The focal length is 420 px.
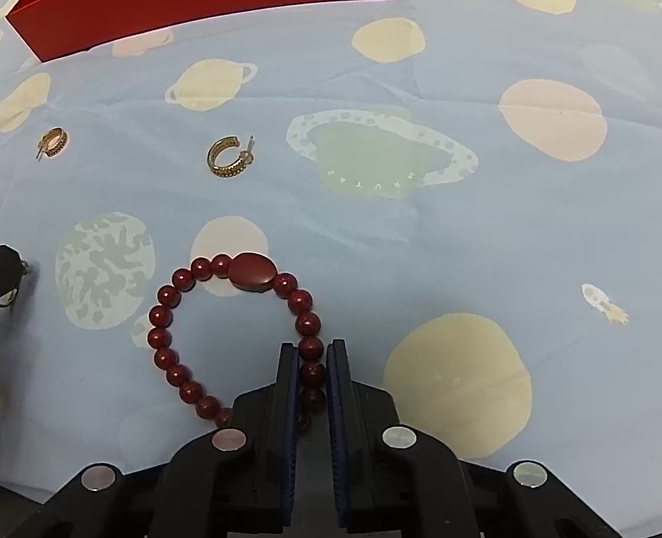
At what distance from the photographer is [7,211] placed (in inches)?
6.72

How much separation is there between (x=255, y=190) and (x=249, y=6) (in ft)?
0.40

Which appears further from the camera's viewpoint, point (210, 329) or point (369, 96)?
point (369, 96)

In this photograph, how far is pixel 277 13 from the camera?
0.19 m

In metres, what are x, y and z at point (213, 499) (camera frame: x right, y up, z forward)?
(-0.019, -0.038, 0.061)

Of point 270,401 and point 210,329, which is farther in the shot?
point 210,329

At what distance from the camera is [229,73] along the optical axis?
181 millimetres

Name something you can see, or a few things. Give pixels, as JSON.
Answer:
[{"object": "red bracelet", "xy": [236, 341]}]

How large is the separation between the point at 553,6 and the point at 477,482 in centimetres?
23.6

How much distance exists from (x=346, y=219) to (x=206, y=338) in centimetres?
6.2

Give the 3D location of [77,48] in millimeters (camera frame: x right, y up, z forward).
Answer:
(-163, 142, 210)

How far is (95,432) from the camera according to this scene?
0.13 m

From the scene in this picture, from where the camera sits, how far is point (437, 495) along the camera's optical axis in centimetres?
6.2

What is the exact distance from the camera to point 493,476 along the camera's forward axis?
73mm

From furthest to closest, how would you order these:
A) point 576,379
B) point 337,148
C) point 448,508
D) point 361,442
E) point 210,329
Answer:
point 337,148 → point 210,329 → point 576,379 → point 361,442 → point 448,508

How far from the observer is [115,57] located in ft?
0.66

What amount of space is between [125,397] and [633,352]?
0.17 meters

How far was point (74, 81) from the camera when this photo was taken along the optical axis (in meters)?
0.20
